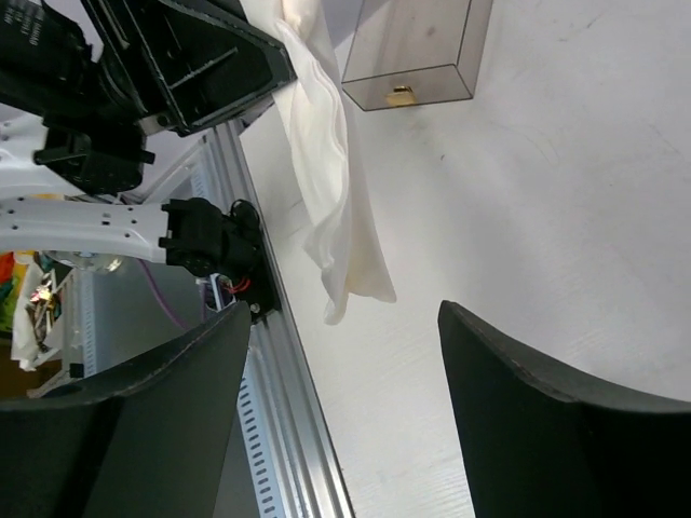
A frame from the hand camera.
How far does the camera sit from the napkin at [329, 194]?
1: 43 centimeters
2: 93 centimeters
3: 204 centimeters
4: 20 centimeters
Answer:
4: 20 centimeters
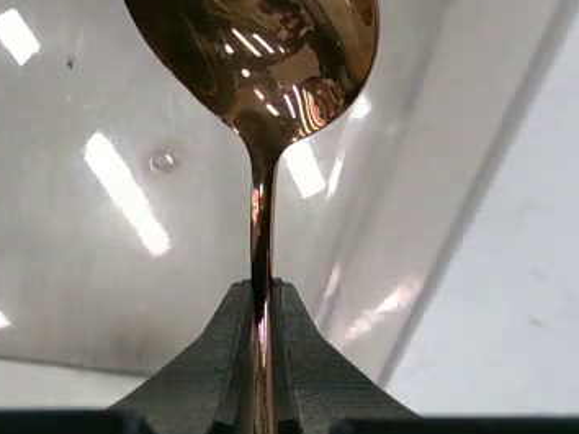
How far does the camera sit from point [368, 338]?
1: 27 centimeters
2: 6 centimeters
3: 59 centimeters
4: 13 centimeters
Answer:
1: 27 centimeters
